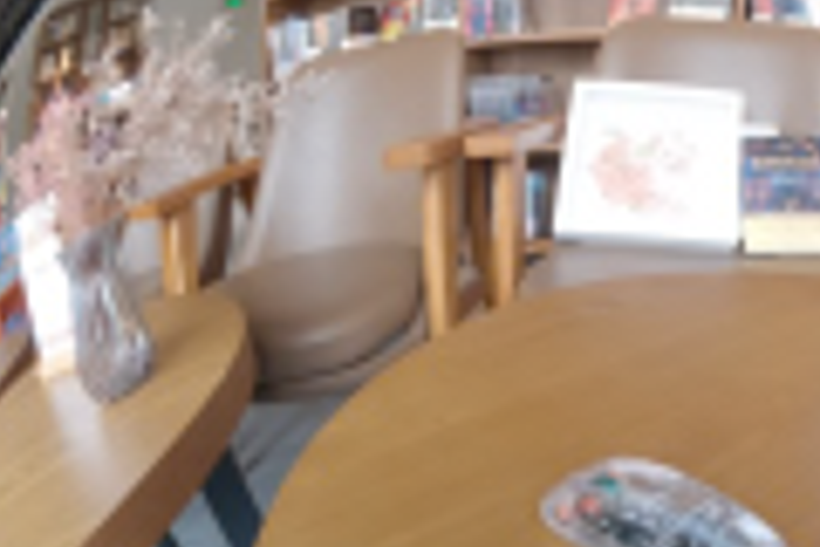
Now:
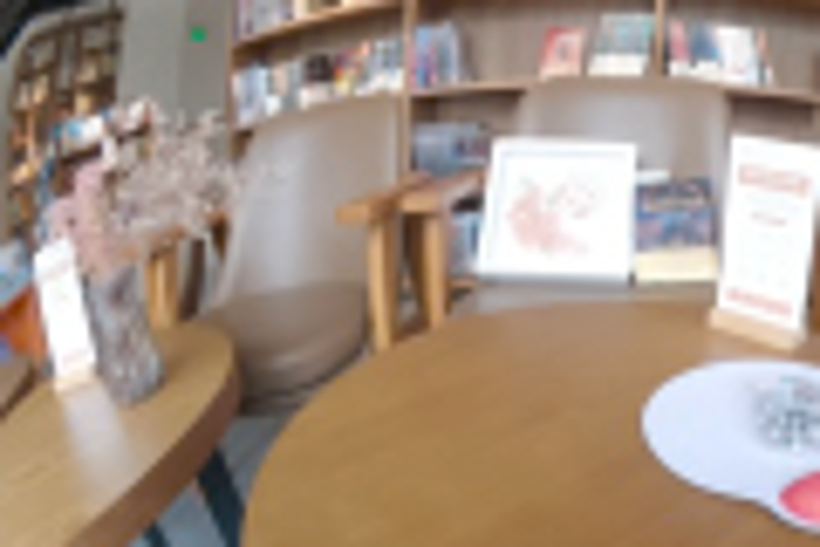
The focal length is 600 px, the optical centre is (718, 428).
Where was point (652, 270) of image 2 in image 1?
[762, 237]
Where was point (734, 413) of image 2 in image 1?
out of view
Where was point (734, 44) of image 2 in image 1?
out of view
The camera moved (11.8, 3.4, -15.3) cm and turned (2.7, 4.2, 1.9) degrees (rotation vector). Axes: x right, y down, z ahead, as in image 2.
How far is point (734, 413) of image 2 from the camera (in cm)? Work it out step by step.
Same point in image 1: out of view, so can't triangulate
Depth ~ 51.8 cm
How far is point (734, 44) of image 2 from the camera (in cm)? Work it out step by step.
Same point in image 1: out of view, so can't triangulate
Depth ~ 175.8 cm
